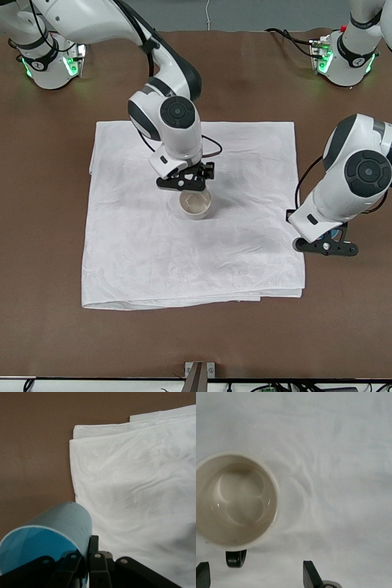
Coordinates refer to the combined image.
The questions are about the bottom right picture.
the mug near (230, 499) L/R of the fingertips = left
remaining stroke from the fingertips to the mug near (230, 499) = 0.087 m
